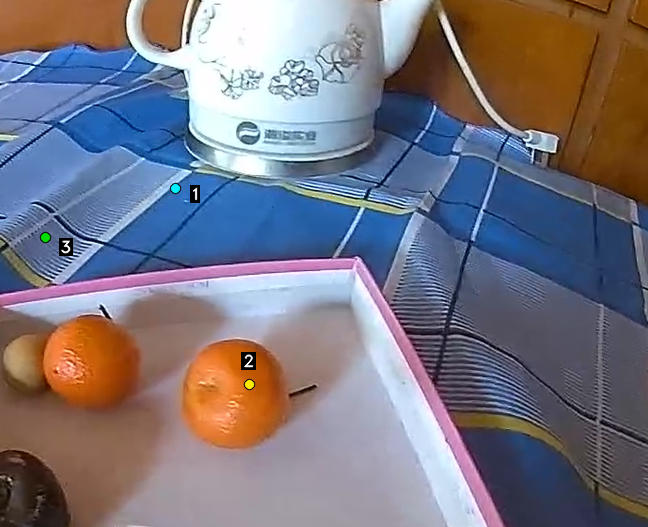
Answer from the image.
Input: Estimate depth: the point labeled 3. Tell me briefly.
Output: The estimated depth of the point labeled 3 from the camera is 0.322 m.
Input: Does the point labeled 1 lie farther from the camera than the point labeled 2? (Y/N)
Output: Y
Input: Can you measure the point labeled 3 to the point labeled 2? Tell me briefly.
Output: Measured in 3D, the distance from the point labeled 3 to the point labeled 2 is 0.194 m.
